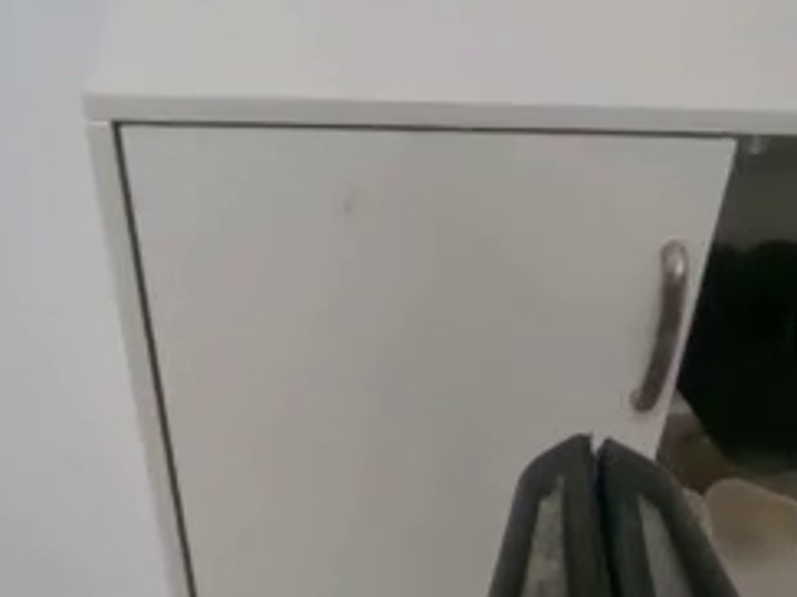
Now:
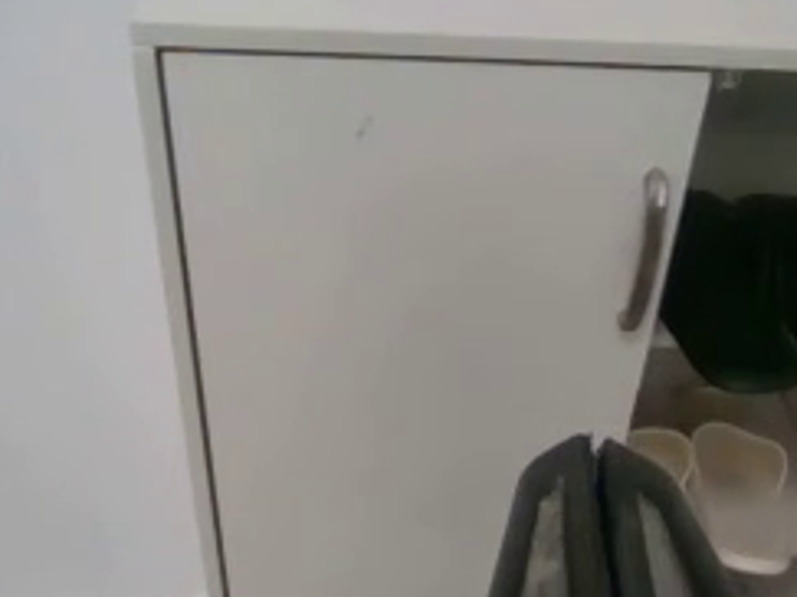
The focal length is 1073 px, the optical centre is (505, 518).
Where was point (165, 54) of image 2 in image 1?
[124, 127]
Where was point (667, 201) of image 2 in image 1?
[685, 273]
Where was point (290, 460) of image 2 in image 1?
[273, 549]
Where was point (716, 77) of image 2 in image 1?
[741, 142]
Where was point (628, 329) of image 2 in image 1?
[642, 409]
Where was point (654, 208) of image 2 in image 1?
[671, 281]
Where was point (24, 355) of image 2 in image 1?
out of view
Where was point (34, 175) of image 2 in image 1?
[4, 225]
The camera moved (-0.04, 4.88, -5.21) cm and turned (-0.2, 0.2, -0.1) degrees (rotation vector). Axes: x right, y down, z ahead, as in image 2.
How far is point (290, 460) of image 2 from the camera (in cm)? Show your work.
Same point in image 1: (273, 549)
Lens distortion: small
With the camera's turn undone = (273, 549) rotated by (0.2, -0.2, 0.1) degrees = (269, 545)
Disparity in y = 545 - 460 = 85 px
Pixels from centre = 545 - 518 = 27 px
Depth = (focal length * move down - pixels from centre * move ahead) / disparity = (1073 * 4.88 - 27 * (-5.21)) / 85 = (5236.24 - (-140.67)) / 85 = 5376.91 / 85 = 63.3 cm
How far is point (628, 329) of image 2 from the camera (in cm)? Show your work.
Same point in image 1: (642, 409)
Lens distortion: small
With the camera's turn undone = (642, 409) rotated by (0.2, -0.2, 0.1) degrees = (638, 405)
Disparity in y = 405 - 329 = 76 px
Pixels from centre = 405 - 518 = -113 px
Depth = (focal length * move down - pixels from centre * move ahead) / disparity = (1073 * 4.88 - (-113) * (-5.21)) / 76 = (5236.24 - 588.73) / 76 = 4647.51 / 76 = 61.2 cm
